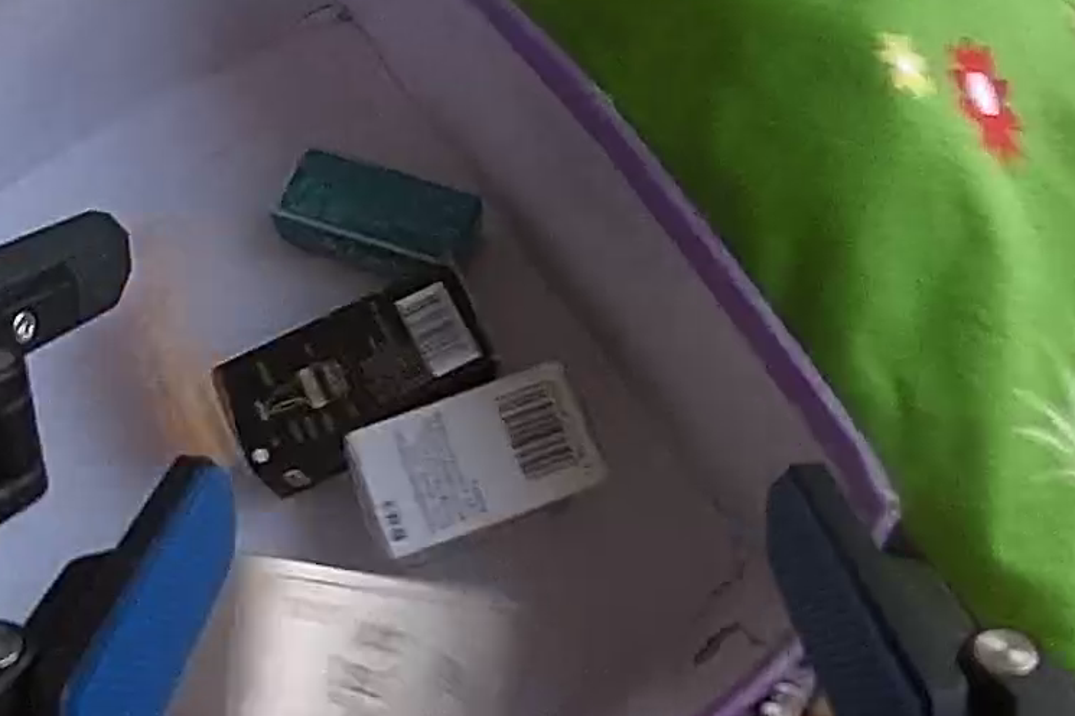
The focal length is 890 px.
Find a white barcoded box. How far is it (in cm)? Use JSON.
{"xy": [476, 462], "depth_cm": 24.6}
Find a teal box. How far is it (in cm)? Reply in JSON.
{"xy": [383, 210], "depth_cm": 29.8}
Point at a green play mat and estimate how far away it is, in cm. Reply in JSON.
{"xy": [1068, 202], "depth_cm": 20.2}
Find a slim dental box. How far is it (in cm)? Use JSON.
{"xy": [173, 390], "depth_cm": 29.4}
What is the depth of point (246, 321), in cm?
30.6
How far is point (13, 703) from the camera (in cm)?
6.2
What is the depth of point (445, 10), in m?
0.262
